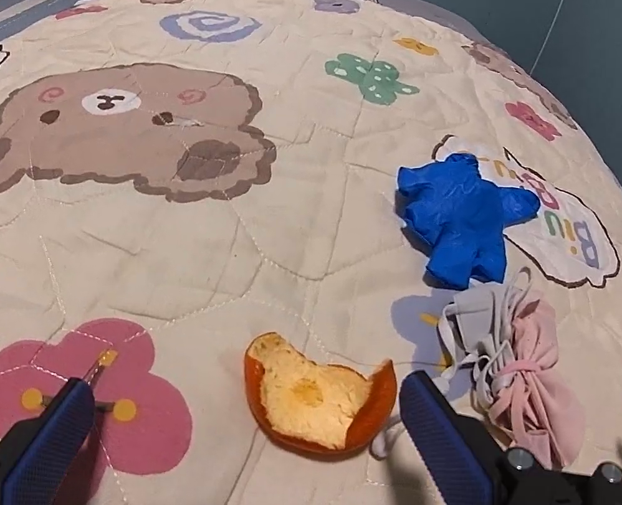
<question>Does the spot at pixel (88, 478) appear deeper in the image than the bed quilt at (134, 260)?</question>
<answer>no</answer>
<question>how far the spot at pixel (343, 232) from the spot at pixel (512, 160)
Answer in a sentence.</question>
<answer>The estimated distance from the spot at pixel (512, 160) to the spot at pixel (343, 232) is 23.2 cm.</answer>
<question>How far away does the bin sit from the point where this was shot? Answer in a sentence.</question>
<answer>I can't tell, because I don't see any bin.</answer>
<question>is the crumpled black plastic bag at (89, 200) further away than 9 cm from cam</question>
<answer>No crumpled black plastic bag in view, so I can't say.</answer>
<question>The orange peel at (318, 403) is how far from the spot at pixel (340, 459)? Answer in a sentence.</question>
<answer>A straight line from the spot at pixel (340, 459) to the orange peel at (318, 403) would be 2.4 cm long.</answer>
